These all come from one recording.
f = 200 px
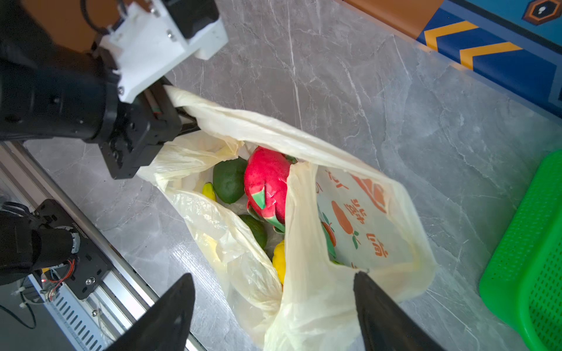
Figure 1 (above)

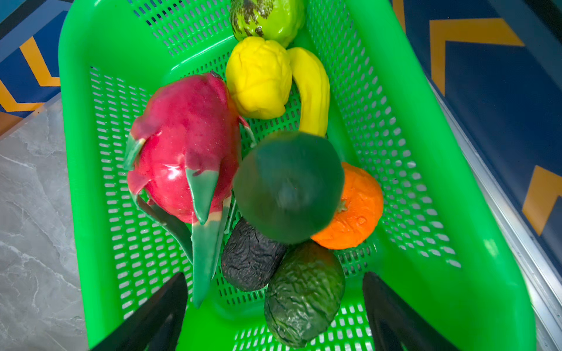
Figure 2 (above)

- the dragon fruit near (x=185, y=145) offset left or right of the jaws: left 2.5 in
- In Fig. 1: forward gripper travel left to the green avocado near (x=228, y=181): 9.0 in
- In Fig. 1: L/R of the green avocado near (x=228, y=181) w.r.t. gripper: left
